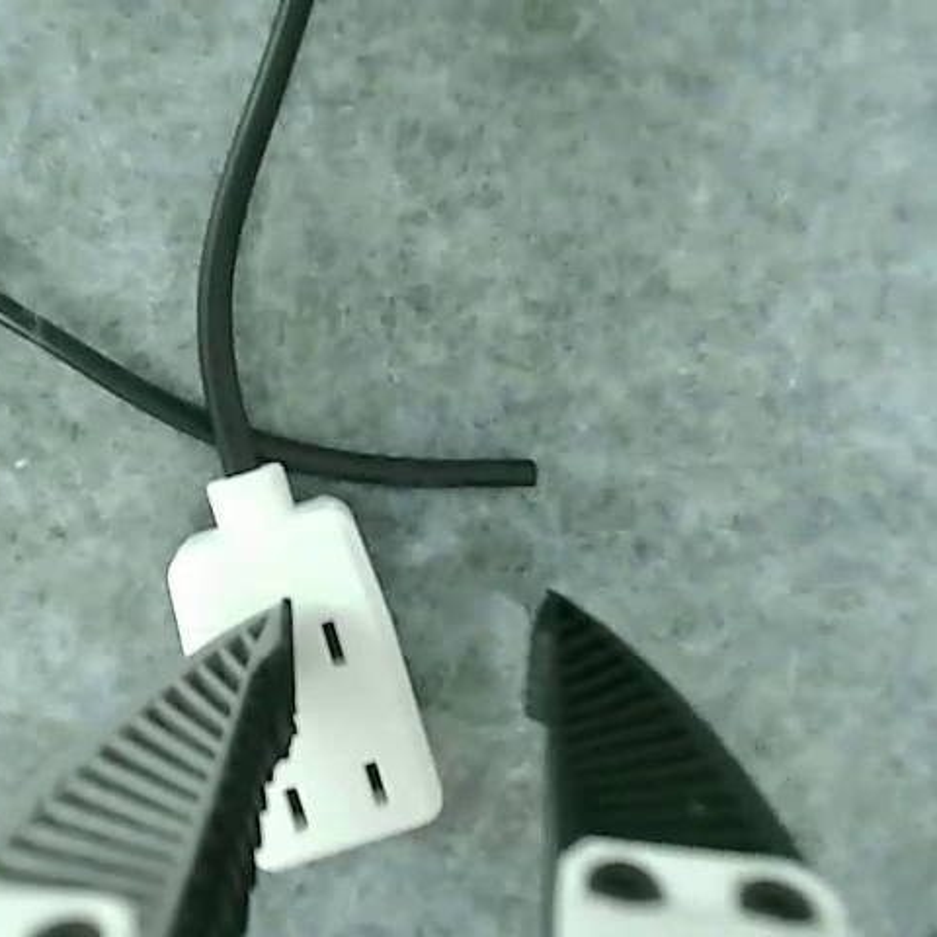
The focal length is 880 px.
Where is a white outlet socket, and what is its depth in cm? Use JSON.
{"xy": [311, 684], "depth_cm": 12.4}
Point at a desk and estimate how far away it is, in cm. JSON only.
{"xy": [770, 235], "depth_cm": 14.1}
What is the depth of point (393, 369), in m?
0.14
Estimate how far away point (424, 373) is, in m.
0.14
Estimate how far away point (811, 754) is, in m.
0.16
